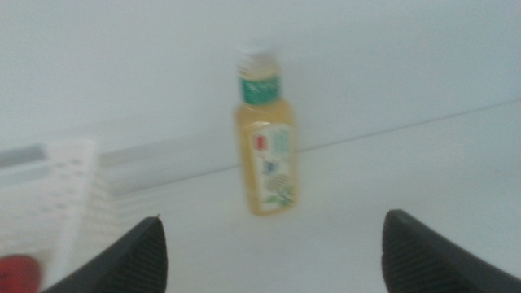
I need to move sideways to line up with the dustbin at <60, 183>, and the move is 8.2 in left.
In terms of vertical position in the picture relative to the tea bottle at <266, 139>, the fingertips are further down.
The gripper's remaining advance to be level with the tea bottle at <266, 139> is 10.3 in.
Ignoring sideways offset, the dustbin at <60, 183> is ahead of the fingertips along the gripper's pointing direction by 9.5 in.
